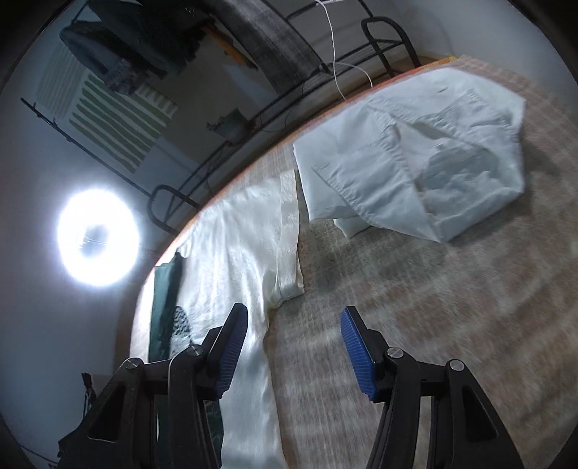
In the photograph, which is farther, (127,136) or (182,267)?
(127,136)

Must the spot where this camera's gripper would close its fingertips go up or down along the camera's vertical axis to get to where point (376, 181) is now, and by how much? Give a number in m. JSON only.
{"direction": "up", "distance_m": 0.092}

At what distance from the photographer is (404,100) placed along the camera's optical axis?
190mm

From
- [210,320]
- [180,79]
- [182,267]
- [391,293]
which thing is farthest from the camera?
[180,79]

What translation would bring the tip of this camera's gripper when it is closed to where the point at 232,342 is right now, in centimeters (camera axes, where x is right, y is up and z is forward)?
(-2.6, -0.3, -4.1)

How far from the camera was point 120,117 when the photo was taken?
2.078 ft

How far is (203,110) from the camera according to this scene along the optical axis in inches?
41.37

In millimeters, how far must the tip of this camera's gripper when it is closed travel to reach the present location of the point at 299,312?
63

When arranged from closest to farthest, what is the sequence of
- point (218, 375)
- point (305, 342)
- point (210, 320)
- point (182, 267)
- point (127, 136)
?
1. point (218, 375)
2. point (305, 342)
3. point (210, 320)
4. point (182, 267)
5. point (127, 136)

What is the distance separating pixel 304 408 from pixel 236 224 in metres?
0.266

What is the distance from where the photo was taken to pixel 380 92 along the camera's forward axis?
22.3 cm

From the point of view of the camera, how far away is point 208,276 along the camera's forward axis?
31.9 centimetres

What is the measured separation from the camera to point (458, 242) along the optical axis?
12.7cm

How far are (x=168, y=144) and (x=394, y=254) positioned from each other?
1493 millimetres

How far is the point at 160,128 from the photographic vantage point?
0.748 meters

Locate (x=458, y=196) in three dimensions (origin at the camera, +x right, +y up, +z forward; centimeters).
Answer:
(12.2, 4.0, 12.4)

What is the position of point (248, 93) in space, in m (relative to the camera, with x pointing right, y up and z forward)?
(-0.234, 0.896, 1.021)

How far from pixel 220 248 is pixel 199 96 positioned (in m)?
1.162

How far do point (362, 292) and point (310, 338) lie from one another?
5.6 centimetres

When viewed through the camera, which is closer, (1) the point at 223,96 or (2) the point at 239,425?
(2) the point at 239,425

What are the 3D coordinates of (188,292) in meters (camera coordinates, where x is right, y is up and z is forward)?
(-0.168, -0.070, 0.340)

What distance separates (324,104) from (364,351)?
1.296 metres

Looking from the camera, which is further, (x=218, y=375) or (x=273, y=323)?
(x=273, y=323)

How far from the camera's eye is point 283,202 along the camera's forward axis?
0.898ft

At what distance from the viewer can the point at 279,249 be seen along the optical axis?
0.238 m

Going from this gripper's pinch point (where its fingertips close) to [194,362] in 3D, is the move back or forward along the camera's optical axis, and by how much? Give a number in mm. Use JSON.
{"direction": "back", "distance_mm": 62}
